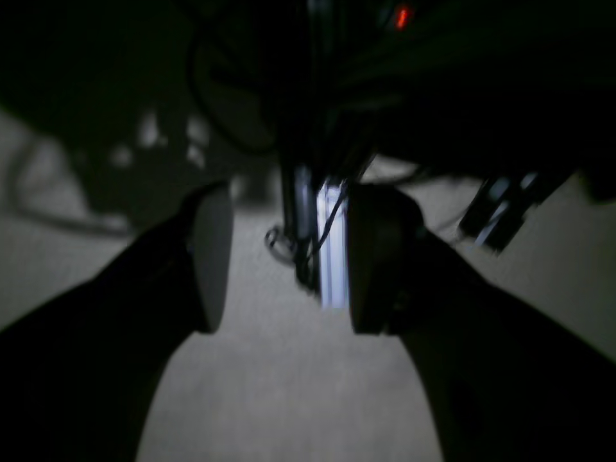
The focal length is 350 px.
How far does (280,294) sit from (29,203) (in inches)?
20.57

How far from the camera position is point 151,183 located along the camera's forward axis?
0.674 meters

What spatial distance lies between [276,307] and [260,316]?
1.53 inches

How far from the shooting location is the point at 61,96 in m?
0.617

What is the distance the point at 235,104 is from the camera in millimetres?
656

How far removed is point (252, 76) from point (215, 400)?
69.9 centimetres

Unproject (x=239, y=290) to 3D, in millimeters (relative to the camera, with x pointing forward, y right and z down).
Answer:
(733, -145, 127)

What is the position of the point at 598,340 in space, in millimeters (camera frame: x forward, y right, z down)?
(913, 754, 285)

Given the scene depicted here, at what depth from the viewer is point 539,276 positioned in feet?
2.736

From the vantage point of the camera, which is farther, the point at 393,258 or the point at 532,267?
the point at 532,267

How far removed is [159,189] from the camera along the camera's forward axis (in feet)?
2.226

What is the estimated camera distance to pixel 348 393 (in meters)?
0.825

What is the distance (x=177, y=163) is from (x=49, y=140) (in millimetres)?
233

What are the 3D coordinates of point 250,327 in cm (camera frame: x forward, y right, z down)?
(75.5, -12.5, 21.1)

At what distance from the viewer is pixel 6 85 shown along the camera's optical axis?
0.600m

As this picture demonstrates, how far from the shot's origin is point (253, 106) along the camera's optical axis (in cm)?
66.1

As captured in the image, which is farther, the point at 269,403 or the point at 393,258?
the point at 269,403

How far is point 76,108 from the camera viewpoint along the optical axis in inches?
24.58

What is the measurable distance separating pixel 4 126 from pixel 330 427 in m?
0.934

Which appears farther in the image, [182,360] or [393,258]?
[182,360]

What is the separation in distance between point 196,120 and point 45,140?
282 millimetres
